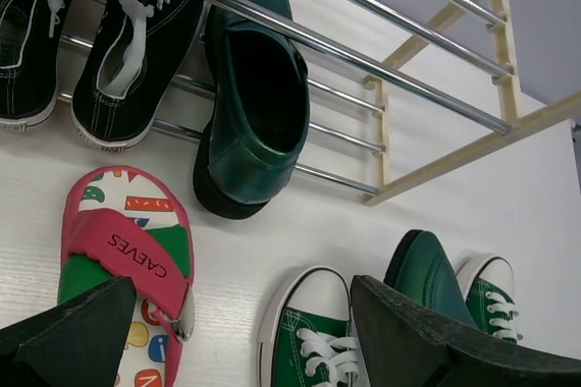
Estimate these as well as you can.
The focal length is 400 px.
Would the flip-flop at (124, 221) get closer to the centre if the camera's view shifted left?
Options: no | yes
yes
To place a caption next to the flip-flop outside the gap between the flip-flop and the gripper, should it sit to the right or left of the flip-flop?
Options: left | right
left
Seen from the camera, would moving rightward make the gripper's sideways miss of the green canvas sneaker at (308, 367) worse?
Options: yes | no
no
